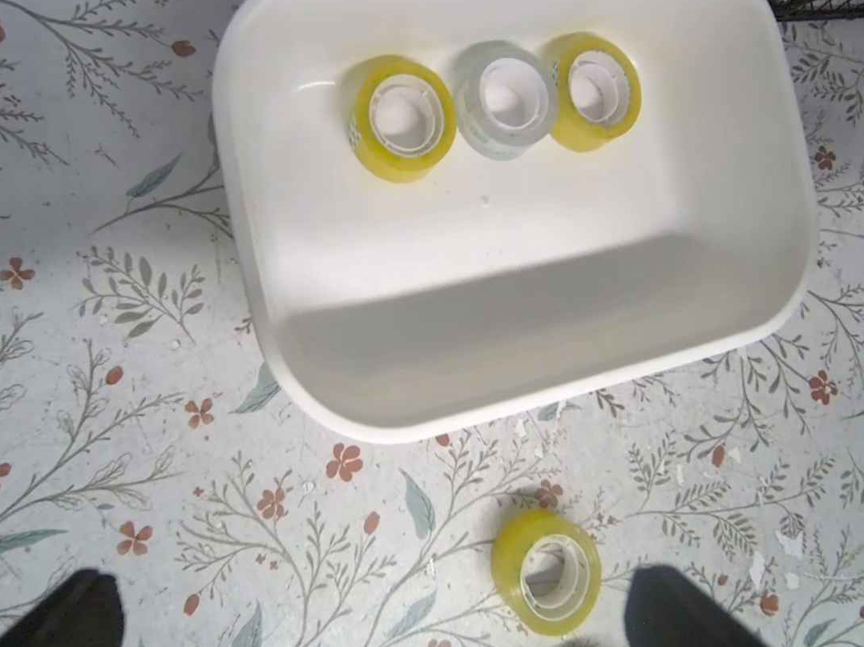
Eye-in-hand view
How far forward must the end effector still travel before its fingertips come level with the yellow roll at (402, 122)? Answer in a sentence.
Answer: Projected onto the approach axis, the distance from the fingertips to the yellow roll at (402, 122) comes to 20.5 centimetres.
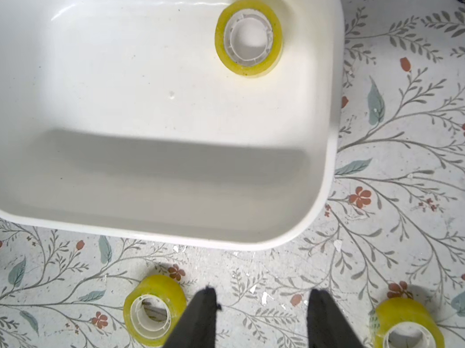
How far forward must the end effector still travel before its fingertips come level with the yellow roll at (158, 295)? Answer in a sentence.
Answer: Projected onto the approach axis, the distance from the fingertips to the yellow roll at (158, 295) comes to 9.9 centimetres.
